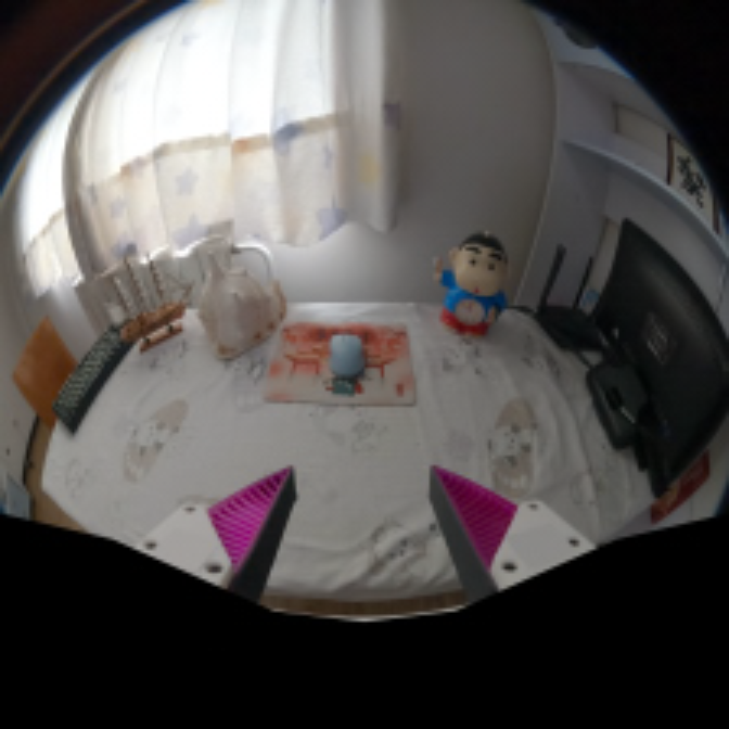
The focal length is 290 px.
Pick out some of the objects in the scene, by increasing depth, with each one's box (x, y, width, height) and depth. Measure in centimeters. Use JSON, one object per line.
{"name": "cartoon boy figurine", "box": [433, 231, 75, 104], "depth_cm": 47.8}
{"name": "light blue cup", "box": [329, 335, 35, 43], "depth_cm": 49.6}
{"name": "wooden model sailboat", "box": [114, 257, 78, 94], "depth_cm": 49.7}
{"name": "red illustrated placemat", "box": [264, 322, 153, 85], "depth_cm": 50.8}

